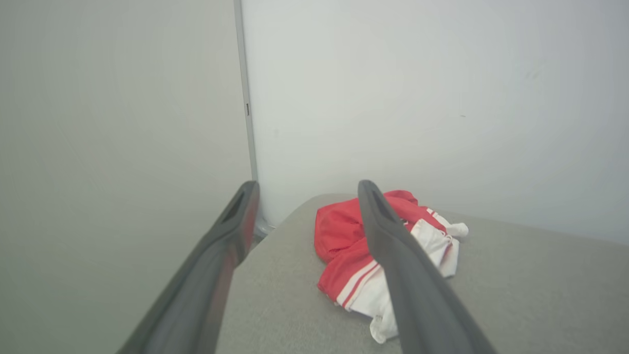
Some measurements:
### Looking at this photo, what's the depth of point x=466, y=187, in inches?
24.4 inches from the camera.

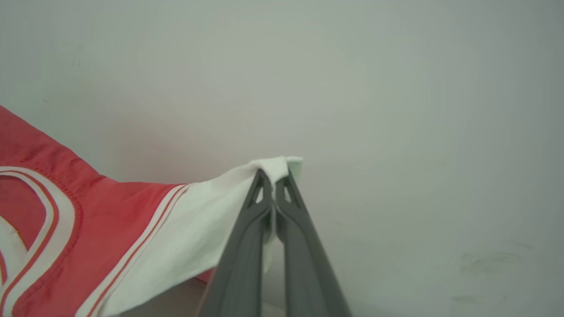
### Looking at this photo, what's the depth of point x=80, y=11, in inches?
12.9 inches from the camera.

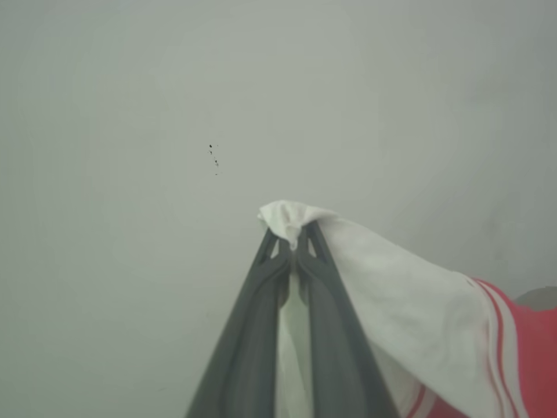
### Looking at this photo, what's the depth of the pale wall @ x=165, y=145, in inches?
17.9 inches from the camera.

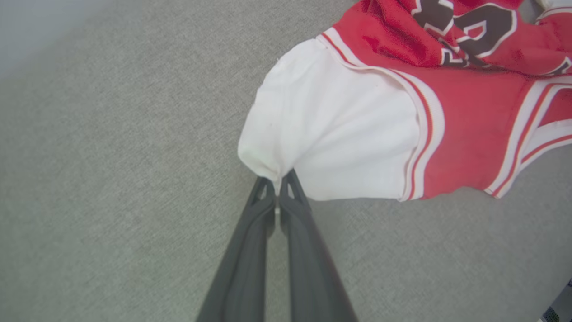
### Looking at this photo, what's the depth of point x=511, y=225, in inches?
7.0 inches from the camera.

